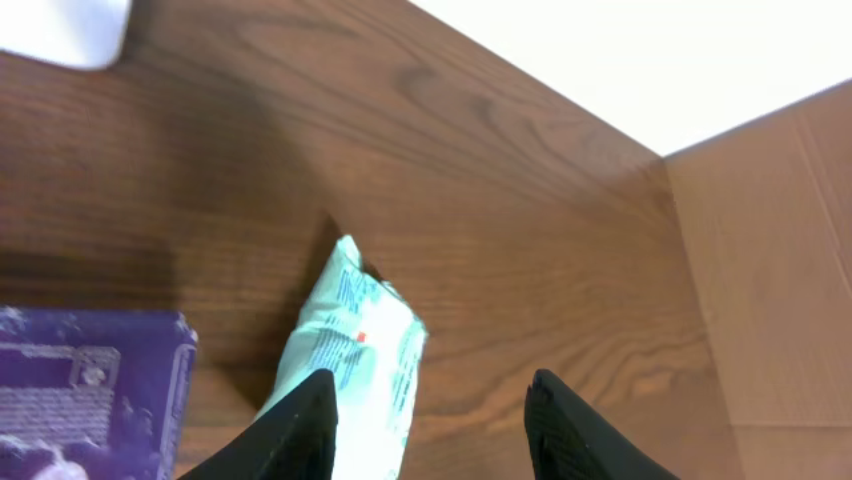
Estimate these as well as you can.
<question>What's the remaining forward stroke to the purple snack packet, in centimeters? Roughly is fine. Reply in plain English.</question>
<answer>In the pointing direction, the distance still to close between the jaws and the purple snack packet is 3 centimetres.</answer>
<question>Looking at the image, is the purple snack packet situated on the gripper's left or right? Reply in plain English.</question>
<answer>Relative to my fingers, the purple snack packet is on my left.</answer>
